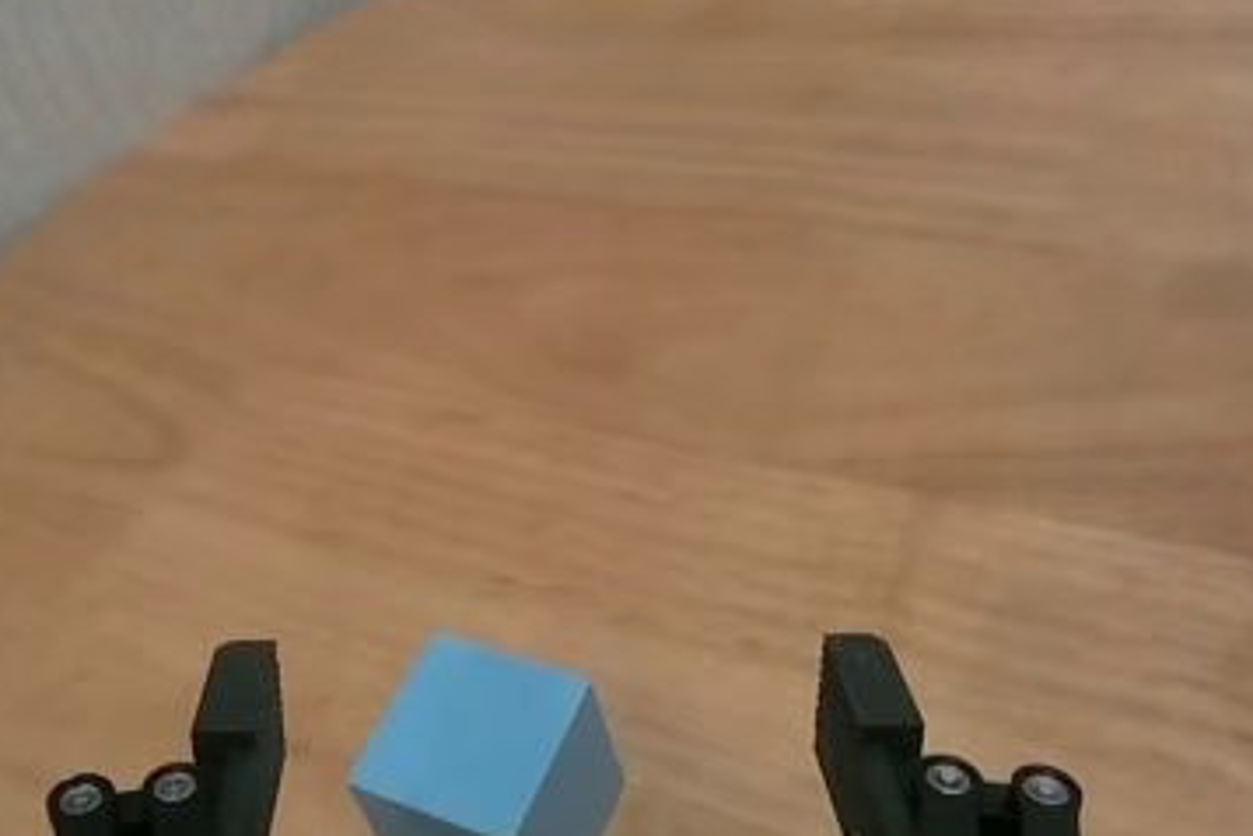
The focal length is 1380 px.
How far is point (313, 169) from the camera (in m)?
0.406
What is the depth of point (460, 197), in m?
0.378
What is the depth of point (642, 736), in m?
0.240
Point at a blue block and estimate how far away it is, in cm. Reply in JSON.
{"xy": [491, 771], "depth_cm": 20.7}
